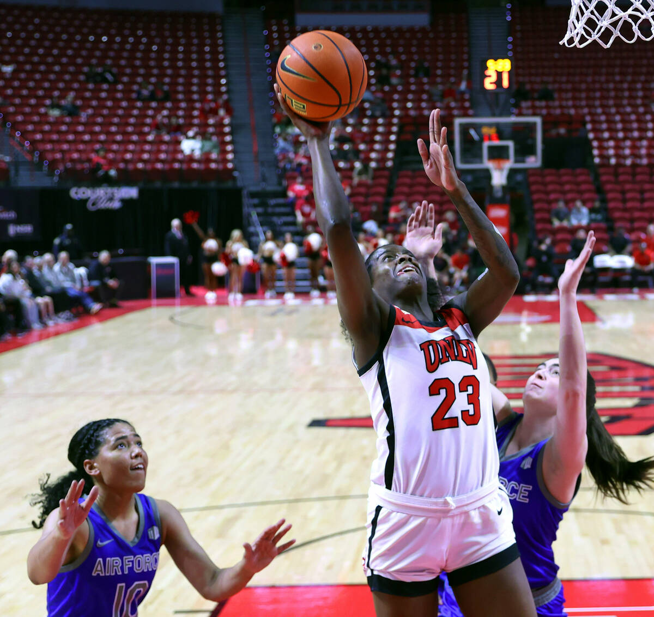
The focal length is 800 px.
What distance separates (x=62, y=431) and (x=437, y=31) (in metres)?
21.5

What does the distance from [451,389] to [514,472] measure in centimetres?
65

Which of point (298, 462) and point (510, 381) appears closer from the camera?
point (298, 462)

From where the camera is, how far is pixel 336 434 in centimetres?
616

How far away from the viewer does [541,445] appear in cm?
250

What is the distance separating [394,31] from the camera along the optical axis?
80.7 ft

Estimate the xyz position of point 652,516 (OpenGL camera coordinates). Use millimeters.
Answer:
(1753, -1121, -4309)

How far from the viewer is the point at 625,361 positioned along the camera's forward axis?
348 inches

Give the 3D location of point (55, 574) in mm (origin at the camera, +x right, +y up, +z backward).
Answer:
(-721, -705, -2119)

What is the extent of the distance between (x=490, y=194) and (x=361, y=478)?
496 inches

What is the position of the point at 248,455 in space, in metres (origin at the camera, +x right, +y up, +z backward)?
(-0.55, -1.04, -5.64)

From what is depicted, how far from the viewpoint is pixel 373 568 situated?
79.8 inches

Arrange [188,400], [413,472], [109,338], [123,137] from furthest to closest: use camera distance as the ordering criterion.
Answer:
[123,137] → [109,338] → [188,400] → [413,472]

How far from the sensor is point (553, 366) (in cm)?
262

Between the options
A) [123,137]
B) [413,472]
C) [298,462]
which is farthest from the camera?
[123,137]

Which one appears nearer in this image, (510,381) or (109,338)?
(510,381)

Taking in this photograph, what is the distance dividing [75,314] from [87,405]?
24.3 ft

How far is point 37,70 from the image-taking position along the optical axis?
2164cm

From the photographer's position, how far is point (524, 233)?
1800cm

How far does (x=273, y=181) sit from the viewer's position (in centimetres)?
2045

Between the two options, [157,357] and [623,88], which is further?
[623,88]

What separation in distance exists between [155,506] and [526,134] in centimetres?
1361

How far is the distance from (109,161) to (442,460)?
1816cm
